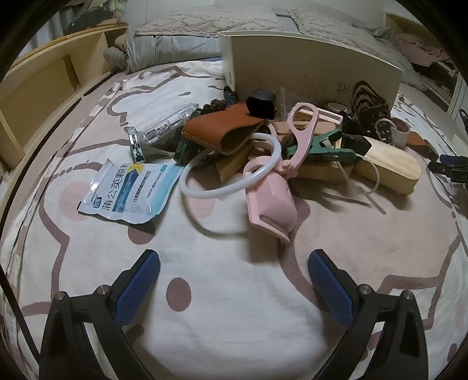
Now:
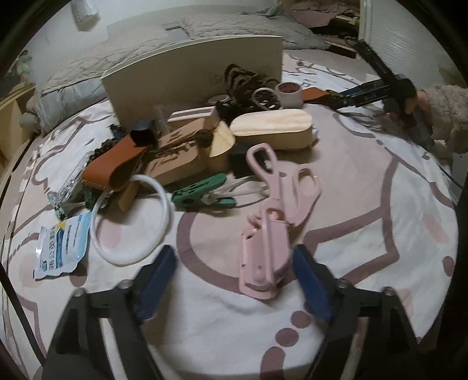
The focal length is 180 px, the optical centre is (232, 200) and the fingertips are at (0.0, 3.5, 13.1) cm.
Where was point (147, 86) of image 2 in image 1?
[276, 64]
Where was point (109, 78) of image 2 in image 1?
[239, 39]
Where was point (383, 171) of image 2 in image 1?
[449, 244]
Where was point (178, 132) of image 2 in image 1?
[305, 126]
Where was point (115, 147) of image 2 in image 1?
[228, 109]
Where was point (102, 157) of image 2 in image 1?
[213, 115]
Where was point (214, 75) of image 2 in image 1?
[341, 82]
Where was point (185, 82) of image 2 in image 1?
[313, 77]
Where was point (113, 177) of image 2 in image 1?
[224, 139]
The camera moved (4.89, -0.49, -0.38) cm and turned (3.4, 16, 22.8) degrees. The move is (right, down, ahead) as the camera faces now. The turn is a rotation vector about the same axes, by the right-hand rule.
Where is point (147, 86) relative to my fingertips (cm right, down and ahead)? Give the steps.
Match in image 1: (276, 64)
Lens distortion: too large to triangulate
Estimated depth: about 17.4 cm
Right of the camera: about -10.6 cm
Down from the camera: about -14.3 cm
Offset = (right, down, depth) - fingertips = (-10.6, -14.3, 17.4) - (0.0, 3.5, 13.1) = (-10.6, -17.8, 4.3) cm
Is that point where the fingertips would close? no
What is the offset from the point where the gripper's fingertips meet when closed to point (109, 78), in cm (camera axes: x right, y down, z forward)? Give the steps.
Match in image 1: (239, 39)
Lens distortion: too large to triangulate
Estimated depth: about 13.5 cm
Right of the camera: about -14.2 cm
Down from the camera: about -14.1 cm
Offset = (right, down, depth) - fingertips = (-14.2, -14.1, 13.5) - (0.0, 3.5, 13.1) = (-14.2, -17.6, 0.4) cm
Is that point where the fingertips would close? no
